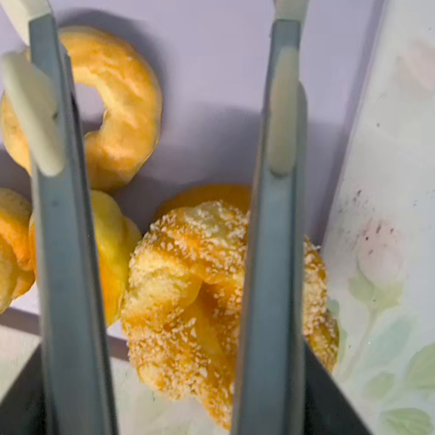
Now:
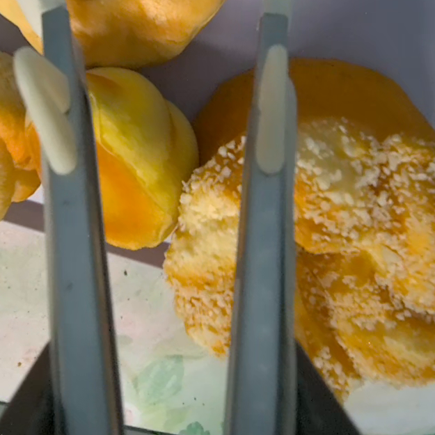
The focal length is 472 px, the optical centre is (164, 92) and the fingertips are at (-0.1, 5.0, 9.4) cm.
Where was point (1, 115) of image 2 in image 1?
[12, 223]
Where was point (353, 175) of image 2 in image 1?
[226, 230]
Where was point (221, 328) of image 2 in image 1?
[162, 363]
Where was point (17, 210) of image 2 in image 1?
[13, 316]
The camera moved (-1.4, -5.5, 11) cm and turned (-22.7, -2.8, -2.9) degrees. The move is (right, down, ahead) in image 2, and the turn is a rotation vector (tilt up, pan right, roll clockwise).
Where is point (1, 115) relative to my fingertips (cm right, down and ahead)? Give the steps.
In image 1: (12, 223)
Lens distortion: small, but non-square pixels can throw off triangulation
Depth by eye ≈ 18.8 cm
Right of the camera = (x - centre x) · depth / focal length = (1 - 164) · 18.8 / 472 = -6.5 cm
Down from the camera = (y - centre y) · depth / focal length = (115 - 92) · 18.8 / 472 = 0.9 cm
Offset = (right, down, depth) - fingertips = (-6.5, 0.9, 18.8) - (-0.1, 5.0, 9.4) = (-6.4, -4.1, 9.4) cm
Between the fingers? no
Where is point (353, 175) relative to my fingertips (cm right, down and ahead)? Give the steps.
In image 1: (226, 230)
Lens distortion: small
Without the rotation = (226, 230) rotated by (22.7, 2.8, 2.9) degrees = (245, 43)
Parallax in y = 43 - 175 = -132 px
Pixels from centre = 43 - 92 = -49 px
Depth = (focal length · move down - pixels from centre · move ahead) / parallax = (472 · (-5.5) - (-49) · 11) / (-132) = (-2596 - (-539)) / (-132) = -2057 / (-132) = 15.6 cm
Right of the camera ≈ 6.2 cm
Down from the camera ≈ 2.6 cm
Offset = (right, down, depth) - fingertips = (6.2, 2.6, 15.6) - (-0.1, 5.0, 9.4) = (6.3, -2.4, 6.2) cm
Between the fingers? no
